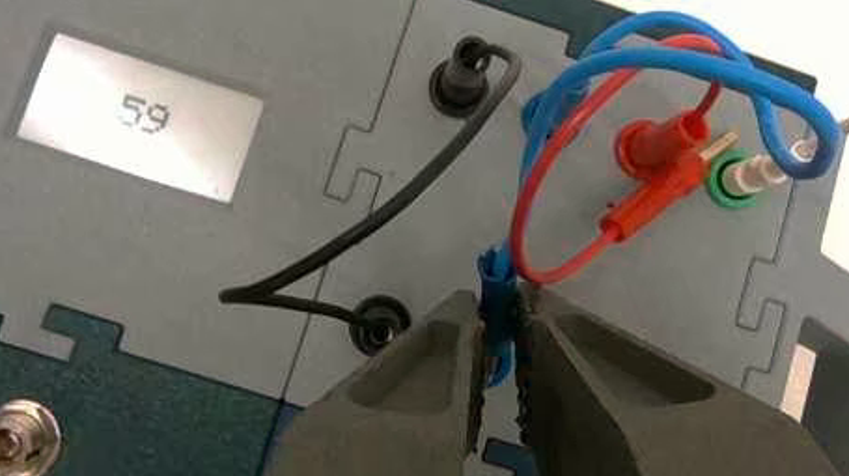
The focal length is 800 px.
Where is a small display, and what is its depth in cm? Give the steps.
Pixel: (118, 111)
Edges: (35, 84), (246, 152)
Apparent size = √((246 - 35)² + (152 - 84)²) = 222 px
Real size ≈ 4.9 cm
Distance from the camera = focal length × real size / apparent size = 800 × 4.9 / 222 = 17.7 cm
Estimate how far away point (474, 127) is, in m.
0.179
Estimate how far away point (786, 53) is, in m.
0.285
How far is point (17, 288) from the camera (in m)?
0.172
